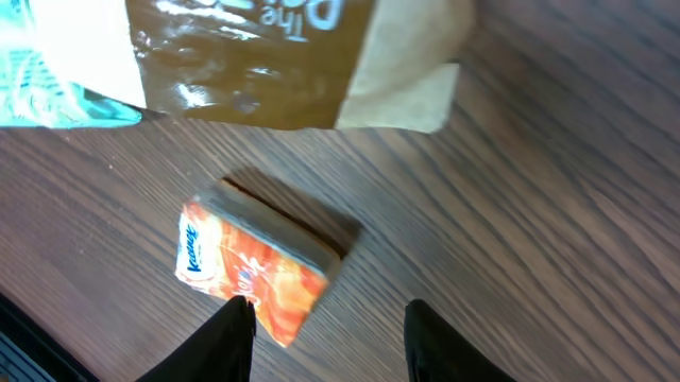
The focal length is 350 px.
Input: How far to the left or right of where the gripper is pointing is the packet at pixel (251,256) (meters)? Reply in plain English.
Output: Should be 0.037 meters left.
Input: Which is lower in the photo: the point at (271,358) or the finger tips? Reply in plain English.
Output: The point at (271,358) is lower in the photo.
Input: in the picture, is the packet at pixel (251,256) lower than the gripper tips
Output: No.
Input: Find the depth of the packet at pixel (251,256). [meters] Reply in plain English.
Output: It's 0.147 meters away.
